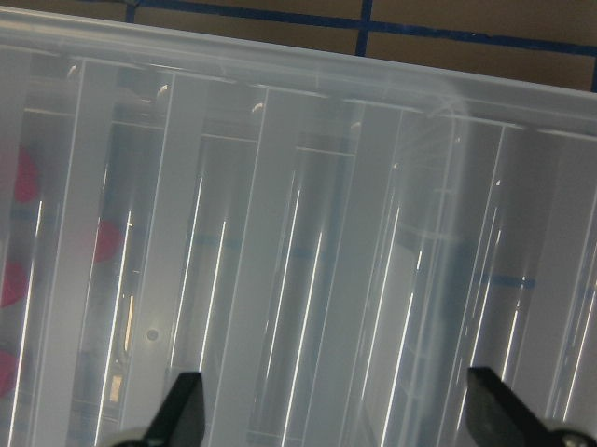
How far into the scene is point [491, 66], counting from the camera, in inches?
Roughly 17.1 inches
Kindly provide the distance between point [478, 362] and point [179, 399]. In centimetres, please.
Roughly 39.8 centimetres
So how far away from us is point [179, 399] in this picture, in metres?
Roughly 0.127 metres
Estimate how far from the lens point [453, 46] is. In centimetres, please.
Roughly 43.4 centimetres
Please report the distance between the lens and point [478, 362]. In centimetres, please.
Roughly 44.6 centimetres
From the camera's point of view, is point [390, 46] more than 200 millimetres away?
Yes
